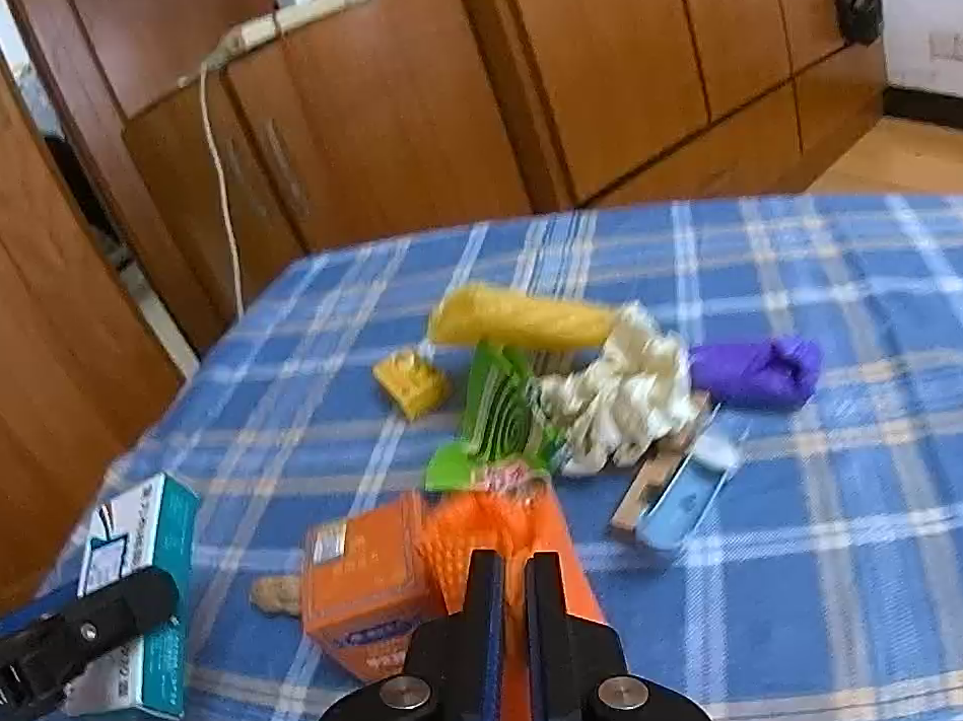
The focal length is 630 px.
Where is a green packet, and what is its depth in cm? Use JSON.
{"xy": [502, 433], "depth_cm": 27.7}
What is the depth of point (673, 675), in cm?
18.5
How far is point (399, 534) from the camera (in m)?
0.195
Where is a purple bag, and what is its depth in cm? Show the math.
Position in the image: (750, 374)
Opposite edges: (755, 342), (755, 408)
Span in the image = 408 − 342 = 66 px
True span ≈ 2.8 cm
Depth = focal length × true span ÷ span in the image = 630 × 2.8 ÷ 66 = 26.7 cm
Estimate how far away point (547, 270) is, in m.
0.399
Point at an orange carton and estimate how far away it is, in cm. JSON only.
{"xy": [367, 593], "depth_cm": 18.1}
